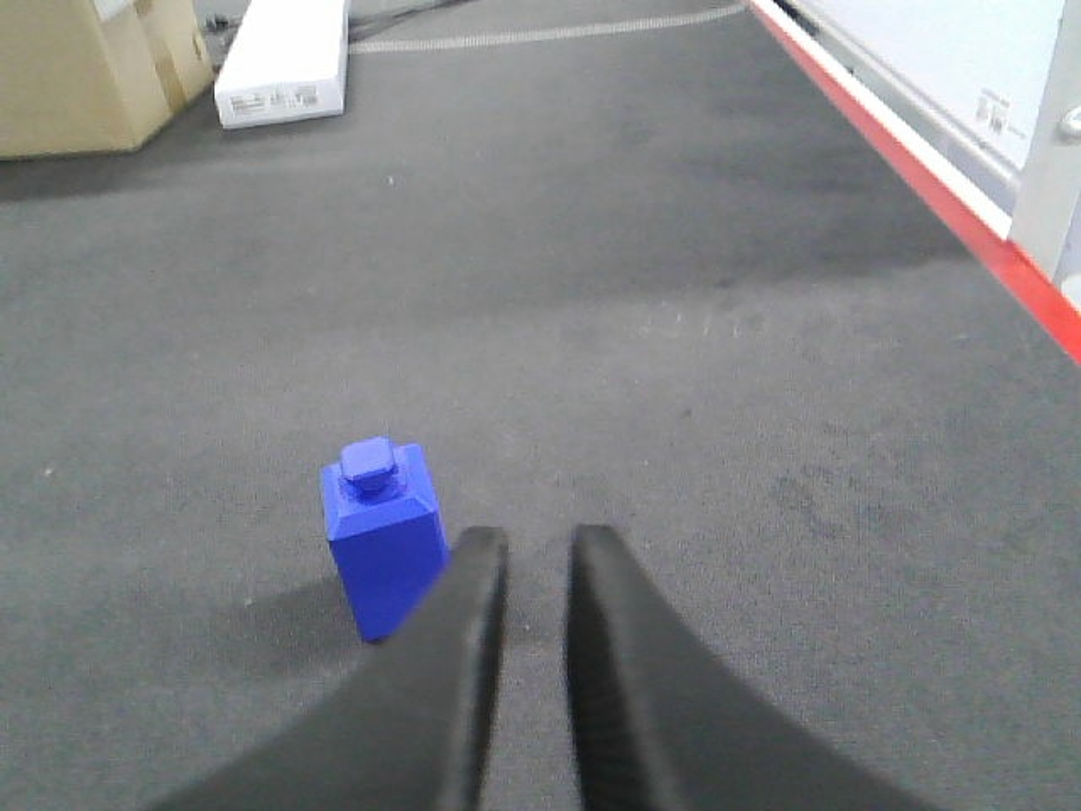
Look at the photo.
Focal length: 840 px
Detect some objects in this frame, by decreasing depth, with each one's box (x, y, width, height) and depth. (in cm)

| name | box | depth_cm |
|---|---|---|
| white power strip | [215, 0, 135, 128] | 99.4 |
| cardboard box | [0, 0, 213, 157] | 86.6 |
| blue block | [321, 438, 128, 202] | 33.9 |

